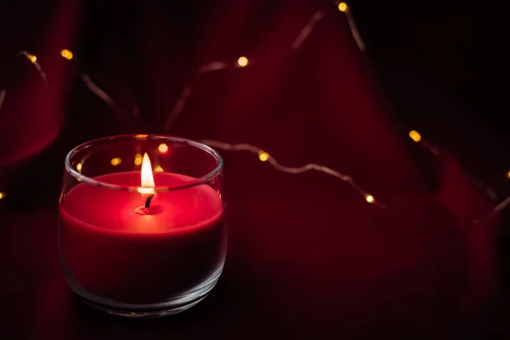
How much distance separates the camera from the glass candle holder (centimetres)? Looks like 46.2 centimeters.
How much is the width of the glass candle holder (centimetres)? About 8.1 centimeters across.
